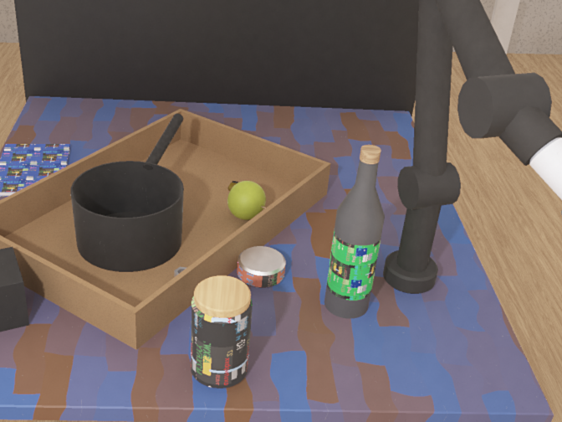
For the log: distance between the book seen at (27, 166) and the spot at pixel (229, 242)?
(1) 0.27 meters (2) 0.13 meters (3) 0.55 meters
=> 3
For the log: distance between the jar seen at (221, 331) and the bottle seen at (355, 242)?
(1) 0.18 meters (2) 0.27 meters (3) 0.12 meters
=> 2
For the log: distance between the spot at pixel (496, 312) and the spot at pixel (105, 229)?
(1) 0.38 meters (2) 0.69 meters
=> 2
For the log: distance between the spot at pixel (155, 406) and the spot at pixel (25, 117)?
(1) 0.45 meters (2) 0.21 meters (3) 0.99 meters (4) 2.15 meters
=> 3
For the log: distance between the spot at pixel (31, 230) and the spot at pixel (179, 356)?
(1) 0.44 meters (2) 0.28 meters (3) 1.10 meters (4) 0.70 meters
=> 1
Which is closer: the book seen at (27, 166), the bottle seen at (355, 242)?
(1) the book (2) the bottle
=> 2
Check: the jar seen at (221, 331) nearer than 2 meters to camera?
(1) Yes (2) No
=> 1
